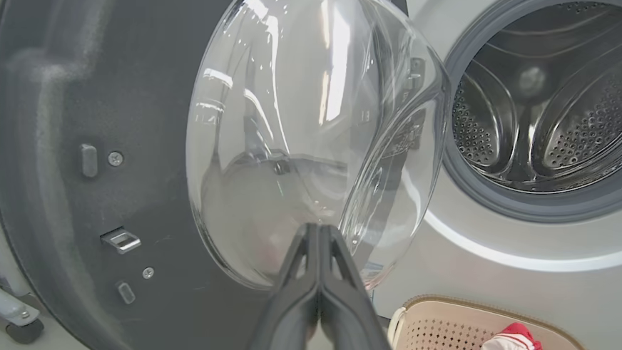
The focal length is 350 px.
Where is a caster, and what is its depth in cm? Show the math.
Location: (25, 333)
Endpoints: (8, 335), (44, 329)
Size in the image = √((44 - 8)² + (335 - 329)²) = 36 px
Physical size ≈ 7.3 cm
Distance = focal length × physical size / size in the image = 350 × 7.3 / 36 = 71.0 cm
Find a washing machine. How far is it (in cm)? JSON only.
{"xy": [135, 253], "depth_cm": 20.1}
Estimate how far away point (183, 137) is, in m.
0.21
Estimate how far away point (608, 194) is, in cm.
47.0
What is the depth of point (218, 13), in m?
0.20
